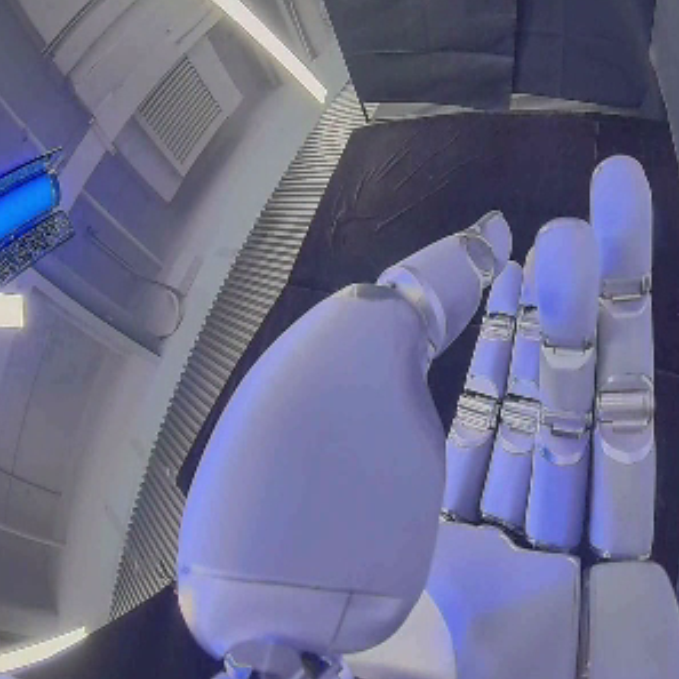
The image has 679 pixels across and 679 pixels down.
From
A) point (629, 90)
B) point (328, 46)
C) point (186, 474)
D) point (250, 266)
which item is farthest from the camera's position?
point (328, 46)

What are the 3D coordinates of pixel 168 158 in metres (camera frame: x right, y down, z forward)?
(-1.017, -0.799, 1.572)

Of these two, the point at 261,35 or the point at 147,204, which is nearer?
the point at 261,35

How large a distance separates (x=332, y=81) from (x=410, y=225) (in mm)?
1381

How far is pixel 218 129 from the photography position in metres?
1.74

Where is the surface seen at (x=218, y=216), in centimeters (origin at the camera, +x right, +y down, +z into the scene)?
(-70.3, -54.6, 168.0)

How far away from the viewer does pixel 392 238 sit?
984 millimetres

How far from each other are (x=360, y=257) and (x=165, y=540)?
1.33 m

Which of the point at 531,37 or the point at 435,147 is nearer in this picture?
the point at 531,37

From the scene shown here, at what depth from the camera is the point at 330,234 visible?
1151 mm

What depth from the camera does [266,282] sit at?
55.14 inches

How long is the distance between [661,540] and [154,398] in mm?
2034

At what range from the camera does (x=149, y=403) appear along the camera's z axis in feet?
4.95

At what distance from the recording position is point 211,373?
4.627ft

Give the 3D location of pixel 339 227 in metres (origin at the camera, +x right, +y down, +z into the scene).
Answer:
(-0.007, -0.333, 1.136)

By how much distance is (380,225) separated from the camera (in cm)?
102.9

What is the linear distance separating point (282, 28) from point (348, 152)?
1.29 metres

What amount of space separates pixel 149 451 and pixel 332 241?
126.6cm

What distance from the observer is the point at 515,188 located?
2.604ft

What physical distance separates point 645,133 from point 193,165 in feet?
7.33

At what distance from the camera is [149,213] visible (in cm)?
161.6

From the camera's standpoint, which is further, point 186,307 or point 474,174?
point 186,307

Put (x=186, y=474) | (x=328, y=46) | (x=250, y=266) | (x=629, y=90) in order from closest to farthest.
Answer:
(x=629, y=90), (x=186, y=474), (x=250, y=266), (x=328, y=46)
